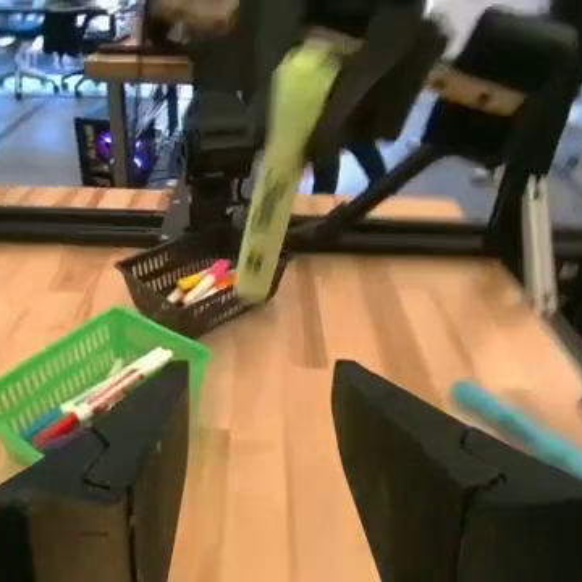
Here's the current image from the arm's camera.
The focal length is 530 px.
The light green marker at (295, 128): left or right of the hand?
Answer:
right
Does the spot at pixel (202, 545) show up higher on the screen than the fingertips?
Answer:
no
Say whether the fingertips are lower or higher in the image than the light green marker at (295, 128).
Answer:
lower
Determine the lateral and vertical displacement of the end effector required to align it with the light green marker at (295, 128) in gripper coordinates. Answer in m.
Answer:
right 0.016 m, up 0.048 m
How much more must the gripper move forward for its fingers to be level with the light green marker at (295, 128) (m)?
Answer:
around 0.093 m
